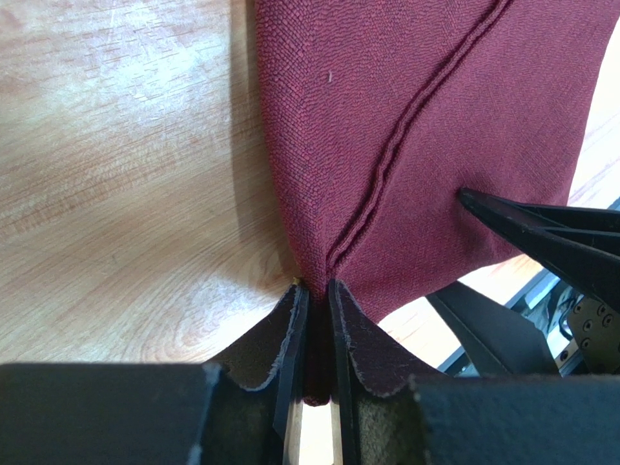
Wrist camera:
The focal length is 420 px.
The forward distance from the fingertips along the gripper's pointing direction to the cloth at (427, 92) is 7 centimetres.
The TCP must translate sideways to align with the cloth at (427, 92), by 4 centimetres to the right.
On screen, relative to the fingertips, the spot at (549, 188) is higher.
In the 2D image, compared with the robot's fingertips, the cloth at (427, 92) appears higher.
